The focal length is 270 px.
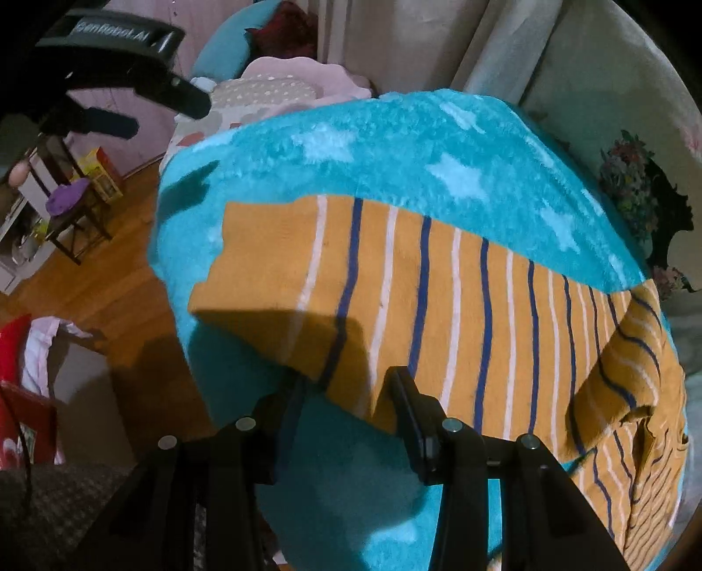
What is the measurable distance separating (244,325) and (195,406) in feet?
2.666

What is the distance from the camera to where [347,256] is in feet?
0.461

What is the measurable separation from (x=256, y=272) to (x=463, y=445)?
0.118 meters

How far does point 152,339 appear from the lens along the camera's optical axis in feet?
2.561

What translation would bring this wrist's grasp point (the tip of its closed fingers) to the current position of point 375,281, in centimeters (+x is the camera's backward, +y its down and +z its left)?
(-0.7, -4.7, -1.3)

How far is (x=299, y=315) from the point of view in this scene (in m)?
0.122

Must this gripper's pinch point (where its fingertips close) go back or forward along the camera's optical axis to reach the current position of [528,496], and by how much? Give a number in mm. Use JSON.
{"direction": "back", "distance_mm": 85}

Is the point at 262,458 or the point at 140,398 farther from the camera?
the point at 140,398

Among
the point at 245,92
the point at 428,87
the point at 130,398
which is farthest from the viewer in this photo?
the point at 130,398

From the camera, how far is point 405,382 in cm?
10.3

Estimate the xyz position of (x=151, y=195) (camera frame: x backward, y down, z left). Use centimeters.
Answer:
(-103.3, -54.7, 101.0)

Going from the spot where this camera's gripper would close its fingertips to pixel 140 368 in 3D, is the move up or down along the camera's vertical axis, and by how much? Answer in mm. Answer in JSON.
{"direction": "down", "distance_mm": 204}

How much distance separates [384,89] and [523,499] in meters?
0.685

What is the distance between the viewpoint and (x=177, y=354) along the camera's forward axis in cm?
77.5

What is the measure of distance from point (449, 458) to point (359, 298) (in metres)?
0.084

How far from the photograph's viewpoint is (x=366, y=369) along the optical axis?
11.8 cm

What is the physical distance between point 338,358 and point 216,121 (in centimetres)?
71.5

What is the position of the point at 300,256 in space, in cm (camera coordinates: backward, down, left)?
(-13.7, -2.3, 2.4)

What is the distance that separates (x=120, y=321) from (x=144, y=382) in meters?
0.286

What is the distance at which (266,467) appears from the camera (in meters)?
0.066

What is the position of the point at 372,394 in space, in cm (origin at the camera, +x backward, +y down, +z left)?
(-11.4, 4.1, -1.1)

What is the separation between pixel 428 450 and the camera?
6.9 cm

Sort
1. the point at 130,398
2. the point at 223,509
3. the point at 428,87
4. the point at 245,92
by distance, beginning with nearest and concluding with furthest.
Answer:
1. the point at 223,509
2. the point at 428,87
3. the point at 245,92
4. the point at 130,398

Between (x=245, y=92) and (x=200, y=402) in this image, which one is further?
(x=200, y=402)

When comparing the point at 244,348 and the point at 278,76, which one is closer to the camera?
the point at 244,348

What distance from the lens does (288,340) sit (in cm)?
11.9

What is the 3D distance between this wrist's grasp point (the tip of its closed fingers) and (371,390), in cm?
1.7
